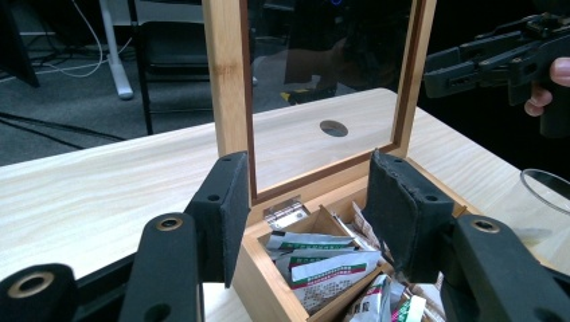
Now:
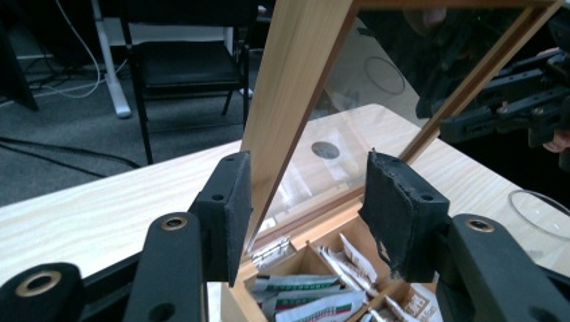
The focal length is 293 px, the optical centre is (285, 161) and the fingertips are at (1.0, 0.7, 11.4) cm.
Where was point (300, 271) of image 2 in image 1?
[314, 230]
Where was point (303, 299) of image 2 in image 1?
[317, 258]
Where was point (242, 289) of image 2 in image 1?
[256, 245]
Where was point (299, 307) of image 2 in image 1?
[315, 263]
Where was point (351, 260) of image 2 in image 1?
[362, 230]
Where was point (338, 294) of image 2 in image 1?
[353, 253]
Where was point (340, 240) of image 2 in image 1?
[352, 208]
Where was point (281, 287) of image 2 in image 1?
[296, 245]
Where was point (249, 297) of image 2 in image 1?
[263, 253]
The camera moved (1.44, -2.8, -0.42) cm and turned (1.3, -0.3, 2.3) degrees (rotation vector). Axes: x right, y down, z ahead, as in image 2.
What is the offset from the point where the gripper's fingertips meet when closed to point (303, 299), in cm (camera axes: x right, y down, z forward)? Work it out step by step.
Same point in image 1: (317, 258)
Lens distortion: small
With the camera's turn undone = (317, 258) rotated by (-1.3, 0.3, -2.3) degrees = (323, 264)
Disparity in y = 264 - 299 = -35 px
Pixels from centre = 264 - 161 = 103 px
Depth = (focal length * move down - pixels from centre * move ahead) / disparity = (293 * (-2.8) - 103 * (-0.42)) / (-35) = (-820.4 - (-43.26)) / (-35) = -777.14 / (-35) = 22.2 cm
Right of the camera = (x - centre x) * depth / focal length = (303 - 285) * 22.2 / 293 = 1.4 cm
Down from the camera = (y - centre y) * depth / focal length = (299 - 161) * 22.2 / 293 = 10.5 cm
From the fingertips = (right, down, depth) - fingertips = (1.4, 10.5, 22.2) - (1.0, 0.7, 11.4) = (0.4, 9.8, 10.8) cm
Would the fingertips close on that exact spot? no
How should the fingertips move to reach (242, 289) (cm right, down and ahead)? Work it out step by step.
Same point in image 1: (256, 245)
Lens distortion: small
With the camera's turn undone = (256, 245) rotated by (-1.3, 0.3, -2.3) degrees = (261, 253)
Disparity in y = 253 - 289 = -36 px
Pixels from centre = 253 - 161 = 92 px
Depth = (focal length * move down - pixels from centre * move ahead) / disparity = (293 * (-2.8) - 92 * (-0.42)) / (-36) = (-820.4 - (-38.64)) / (-36) = -781.76 / (-36) = 21.7 cm
Right of the camera = (x - centre x) * depth / focal length = (242 - 285) * 21.7 / 293 = -3.2 cm
Down from the camera = (y - centre y) * depth / focal length = (289 - 161) * 21.7 / 293 = 9.5 cm
From the fingertips = (right, down, depth) - fingertips = (-3.2, 9.5, 21.7) - (1.0, 0.7, 11.4) = (-4.2, 8.8, 10.3) cm
Would the fingertips close on that exact spot? no
